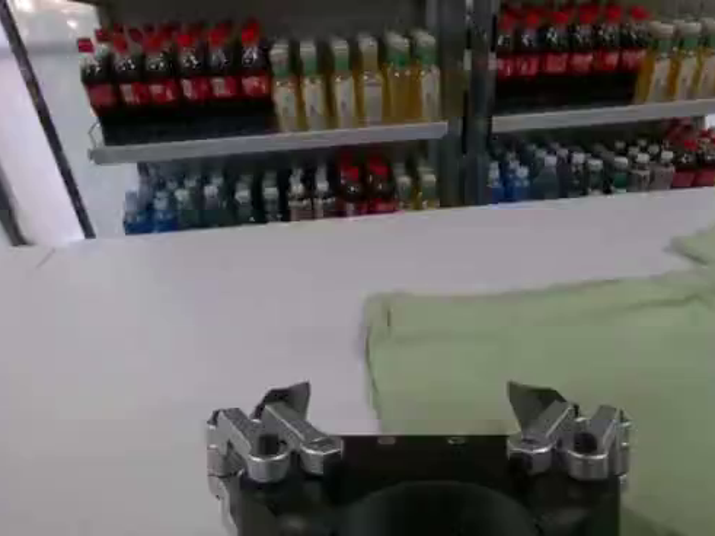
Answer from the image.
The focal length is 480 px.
The front-to-back separation from the T-shirt seen at (615, 364) back to point (616, 22) is 84.7 cm.
The distance from the camera to point (600, 28) is 119.2 cm.
When point (112, 201) and point (277, 359) are compared by distance to the camera, the closer is point (277, 359).
The photo places point (453, 265) at a depth of 47.3 cm.
In camera coordinates, point (347, 278) has a depth of 46.7 cm.
From the T-shirt seen at (615, 364) to point (570, 354) it is 3.1 cm.
